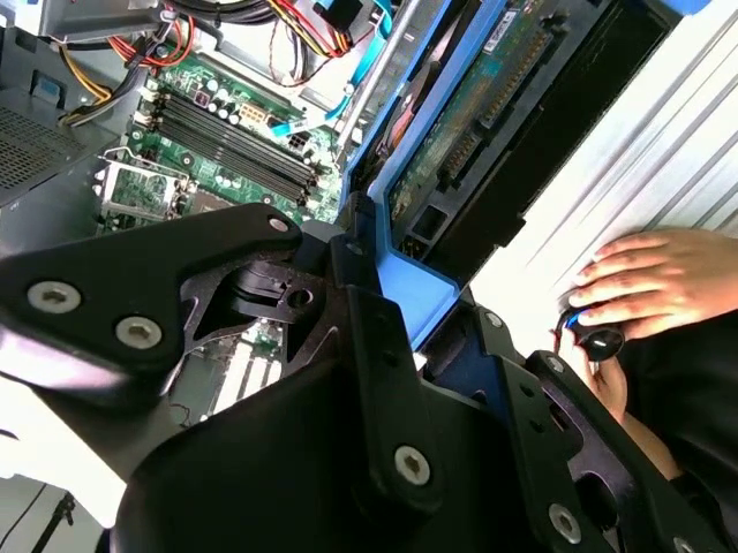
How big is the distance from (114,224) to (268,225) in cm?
37.3

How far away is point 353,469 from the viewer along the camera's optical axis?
6.6 centimetres

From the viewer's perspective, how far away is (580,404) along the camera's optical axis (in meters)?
0.109

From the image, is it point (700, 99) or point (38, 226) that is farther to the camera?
point (700, 99)

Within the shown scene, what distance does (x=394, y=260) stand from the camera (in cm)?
12.6

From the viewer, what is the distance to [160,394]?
0.228 ft

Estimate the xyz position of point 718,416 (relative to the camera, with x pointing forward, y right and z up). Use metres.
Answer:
(0.604, 0.471, -0.191)

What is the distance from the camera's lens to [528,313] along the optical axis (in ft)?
1.621

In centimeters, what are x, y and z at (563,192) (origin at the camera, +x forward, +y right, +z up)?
(42.2, 18.2, 7.6)

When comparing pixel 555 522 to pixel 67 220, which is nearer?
pixel 555 522

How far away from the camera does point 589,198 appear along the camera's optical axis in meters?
0.424

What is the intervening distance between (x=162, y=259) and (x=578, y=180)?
414mm

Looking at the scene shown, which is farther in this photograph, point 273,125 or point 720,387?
point 720,387

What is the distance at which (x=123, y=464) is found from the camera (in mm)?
62

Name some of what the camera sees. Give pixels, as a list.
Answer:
- disk (484, 80)

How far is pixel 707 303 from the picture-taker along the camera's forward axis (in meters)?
0.416

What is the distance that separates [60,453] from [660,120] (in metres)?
0.464

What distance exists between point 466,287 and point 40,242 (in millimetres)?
334
